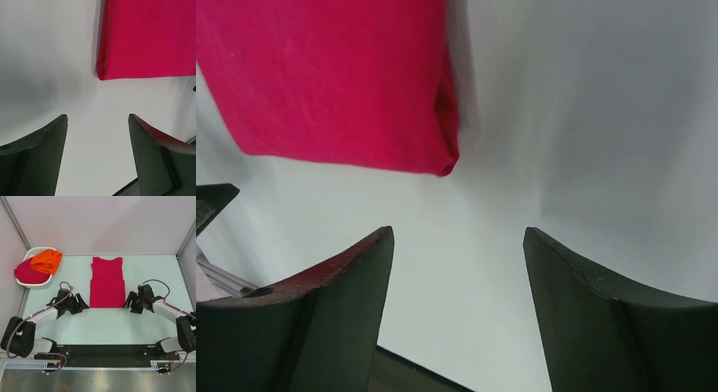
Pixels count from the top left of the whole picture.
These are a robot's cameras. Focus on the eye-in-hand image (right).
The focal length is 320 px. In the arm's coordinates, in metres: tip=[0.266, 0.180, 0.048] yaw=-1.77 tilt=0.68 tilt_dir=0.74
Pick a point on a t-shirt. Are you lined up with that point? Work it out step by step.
T-shirt: at (335, 81)
Spot straight below the gripper: (496, 193)
Gap right in the picture ≈ -0.083 m
Gap up in the picture ≈ 0.057 m
Picture right, in the arm's axes = (cos(yaw), sin(yaw)) = (cos(-1.77), sin(-1.77)) = (-0.198, -0.980)
Picture up, in the arm's axes = (-sin(yaw), cos(yaw)) = (0.980, -0.198)
Move = gap right * picture right + gap up * picture up = -0.083 * (-0.198, -0.980) + 0.057 * (0.980, -0.198) = (0.072, 0.070) m
Target = tip + move = (0.266, 0.180) + (0.072, 0.070) = (0.338, 0.250) m
Distance to move = sqrt(0.072^2 + 0.070^2) = 0.100 m
Lined up (within 0.02 m)? 0.100 >= 0.02, so no
